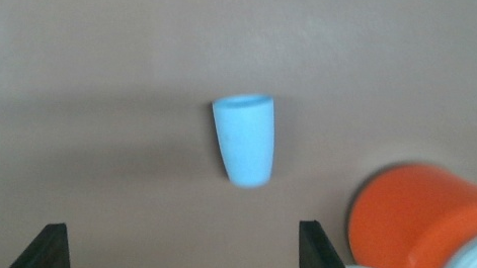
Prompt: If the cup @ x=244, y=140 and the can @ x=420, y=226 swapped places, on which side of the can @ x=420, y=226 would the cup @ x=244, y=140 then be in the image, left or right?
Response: right

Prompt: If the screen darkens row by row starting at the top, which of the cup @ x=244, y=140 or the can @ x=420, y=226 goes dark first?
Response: the cup

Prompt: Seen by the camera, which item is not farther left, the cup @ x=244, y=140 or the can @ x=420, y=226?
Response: the can

